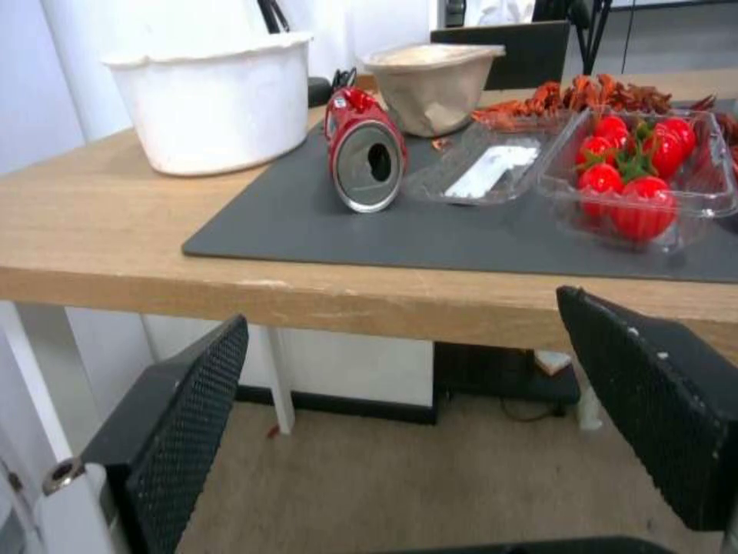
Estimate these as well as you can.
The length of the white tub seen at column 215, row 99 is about 18.8 centimeters.
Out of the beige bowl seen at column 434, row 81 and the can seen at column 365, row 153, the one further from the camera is the beige bowl.
